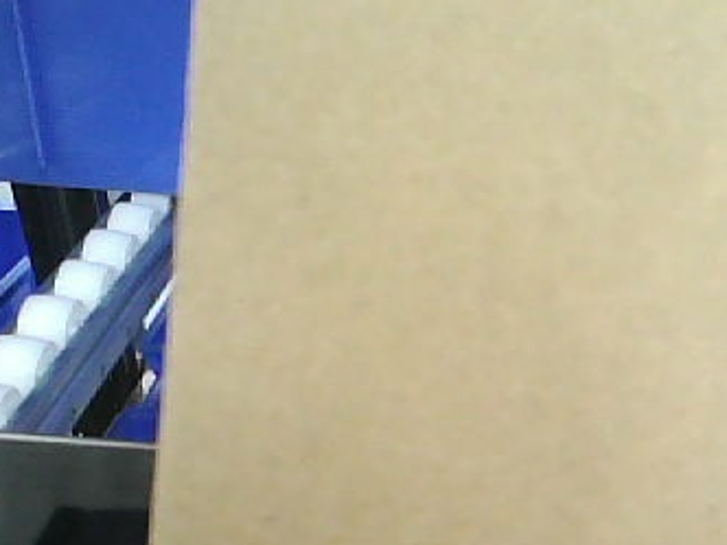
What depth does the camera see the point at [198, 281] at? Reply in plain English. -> From where the picture was taken, the point at [198, 281] is about 8.6cm away.
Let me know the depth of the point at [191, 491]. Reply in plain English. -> Seen from the camera, the point at [191, 491] lies at a depth of 8.5cm.
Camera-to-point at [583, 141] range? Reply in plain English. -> The point at [583, 141] sits 8.2cm from the camera.
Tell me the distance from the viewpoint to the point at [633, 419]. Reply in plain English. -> From the viewpoint of this photo, the point at [633, 419] is 8.2cm away.
